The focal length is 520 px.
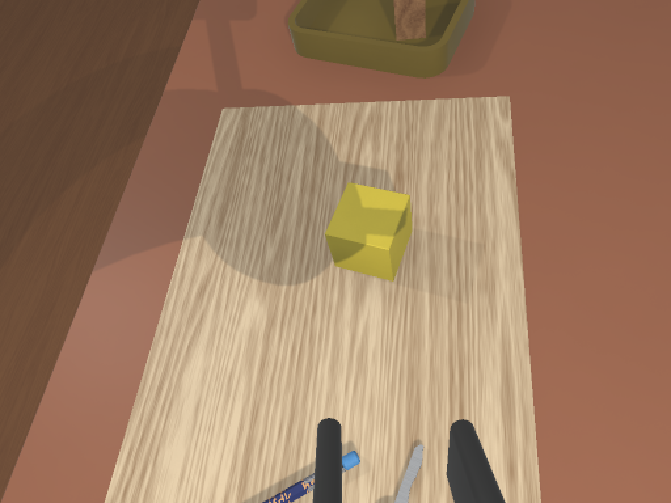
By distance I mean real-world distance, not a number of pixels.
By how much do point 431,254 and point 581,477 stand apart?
0.153m

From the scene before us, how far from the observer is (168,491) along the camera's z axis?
299 millimetres

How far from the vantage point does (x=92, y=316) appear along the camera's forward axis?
37.0cm

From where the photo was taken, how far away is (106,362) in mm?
349

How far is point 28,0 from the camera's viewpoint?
6.664ft

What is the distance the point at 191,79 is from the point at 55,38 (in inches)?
68.25

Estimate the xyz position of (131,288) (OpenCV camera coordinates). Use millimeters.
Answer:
(-147, 27, 376)

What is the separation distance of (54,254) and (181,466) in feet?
4.031

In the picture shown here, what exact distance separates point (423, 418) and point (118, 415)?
0.190 m

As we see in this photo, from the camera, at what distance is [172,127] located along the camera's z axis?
1.499ft

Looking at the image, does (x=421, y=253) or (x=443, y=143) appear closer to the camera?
(x=421, y=253)

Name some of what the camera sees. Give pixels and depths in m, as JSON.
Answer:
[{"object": "pencil", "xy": [307, 482], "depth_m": 0.283}, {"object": "block", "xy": [409, 18], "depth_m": 0.444}, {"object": "cube", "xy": [370, 231], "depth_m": 0.318}, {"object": "key", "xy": [410, 474], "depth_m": 0.280}, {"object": "tray", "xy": [380, 26], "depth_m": 0.476}]

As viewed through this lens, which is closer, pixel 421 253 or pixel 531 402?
pixel 531 402

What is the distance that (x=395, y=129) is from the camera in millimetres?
413

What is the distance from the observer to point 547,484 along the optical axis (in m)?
0.271

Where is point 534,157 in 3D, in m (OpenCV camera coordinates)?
(0.144, -0.068, 0.378)

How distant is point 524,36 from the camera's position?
0.444 metres

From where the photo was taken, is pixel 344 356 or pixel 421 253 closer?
pixel 344 356
